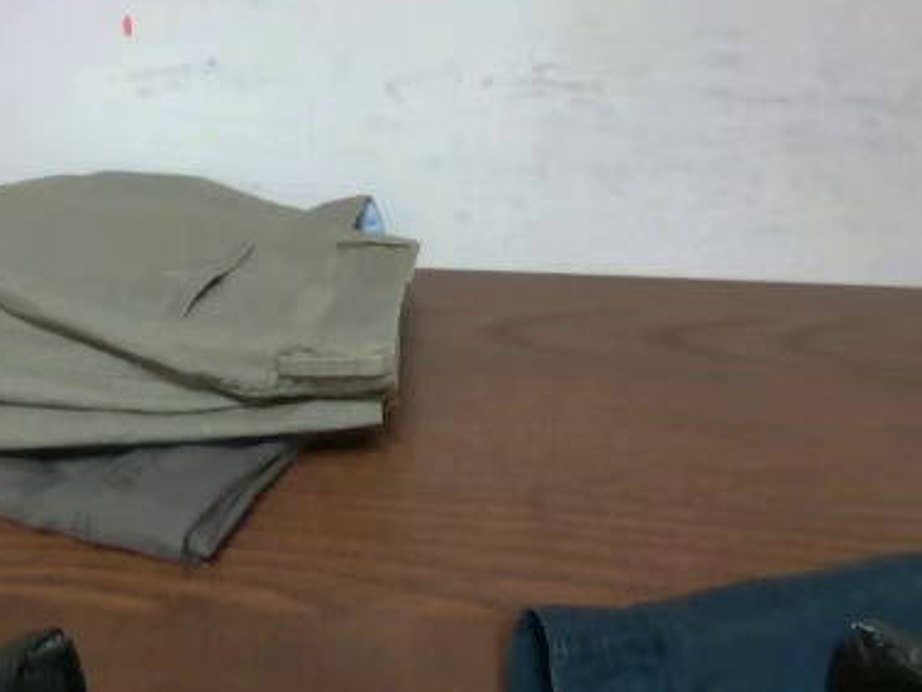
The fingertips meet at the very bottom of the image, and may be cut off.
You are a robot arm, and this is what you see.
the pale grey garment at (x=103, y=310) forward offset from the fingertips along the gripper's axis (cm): 29
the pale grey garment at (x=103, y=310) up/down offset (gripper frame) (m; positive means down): 0.06
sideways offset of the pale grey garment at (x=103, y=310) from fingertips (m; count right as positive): -0.17
